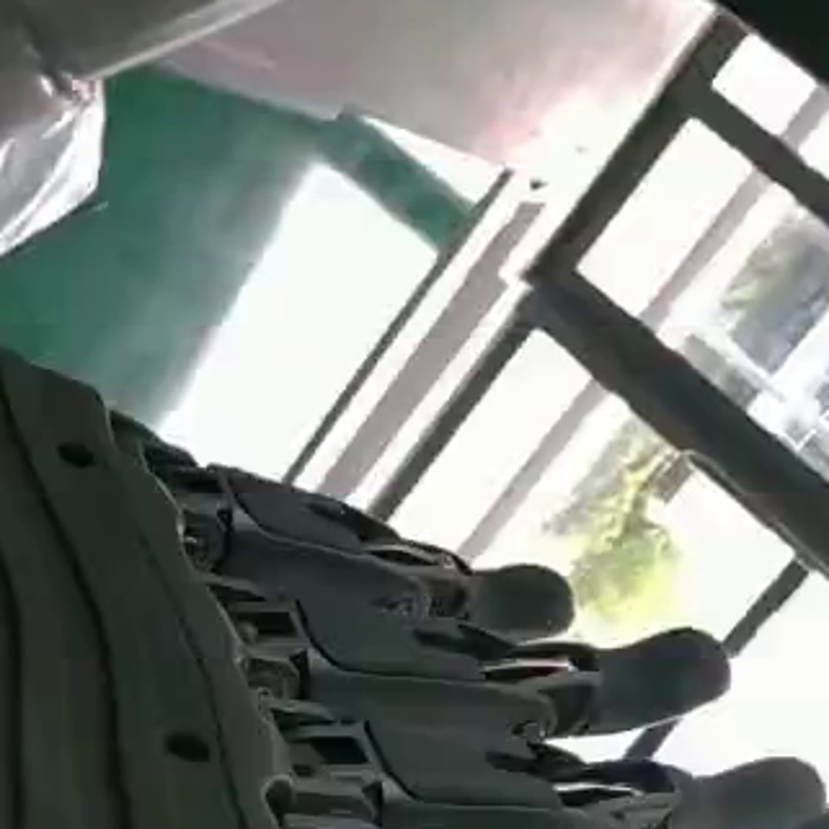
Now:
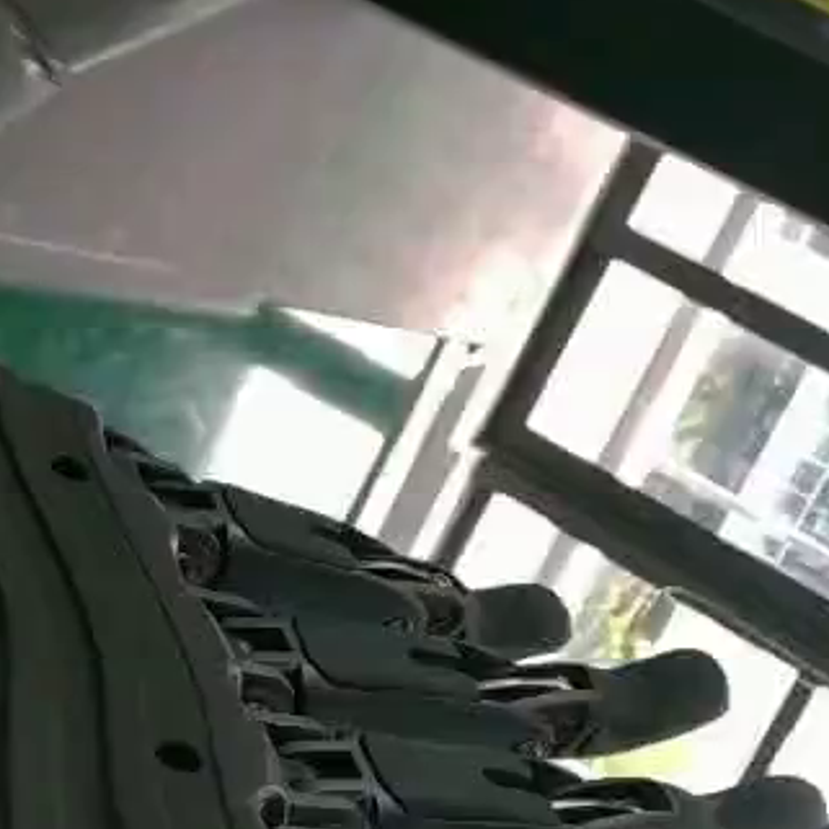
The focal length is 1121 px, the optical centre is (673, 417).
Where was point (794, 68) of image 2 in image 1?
out of view
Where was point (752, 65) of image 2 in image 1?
out of view
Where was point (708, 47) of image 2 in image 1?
out of view
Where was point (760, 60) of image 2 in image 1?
out of view
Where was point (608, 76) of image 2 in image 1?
out of view
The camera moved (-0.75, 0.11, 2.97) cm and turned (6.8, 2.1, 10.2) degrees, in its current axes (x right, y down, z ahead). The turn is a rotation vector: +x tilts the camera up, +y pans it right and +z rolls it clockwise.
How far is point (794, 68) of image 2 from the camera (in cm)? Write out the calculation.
Match in image 1: out of view, so can't triangulate
Depth by eye ≈ 41.3 cm
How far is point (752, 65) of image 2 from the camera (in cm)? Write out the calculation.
Match in image 1: out of view, so can't triangulate
Depth by eye ≈ 41.8 cm
